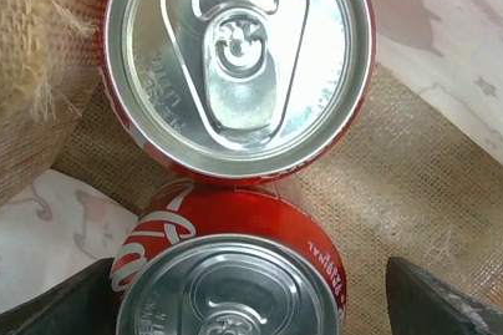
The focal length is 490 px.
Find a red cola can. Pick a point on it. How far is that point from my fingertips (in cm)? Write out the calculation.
Where the fingertips would meet: at (251, 266), depth ≈ 14.9 cm
Red cola can: at (228, 278), depth ≈ 11.0 cm
Forward = object depth - fingertip depth = 11.0 - 14.9 = -3.9 cm
Right of the fingertips ≈ -0.5 cm
Down from the fingertips ≈ -0.2 cm
Straight-line distance = √(forward² + right² + down²) = √((-3.9)² + (-0.5)² + (-0.2)²) = 3.9 cm
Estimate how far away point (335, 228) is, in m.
0.232
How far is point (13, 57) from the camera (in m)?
0.075
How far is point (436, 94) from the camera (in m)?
0.197
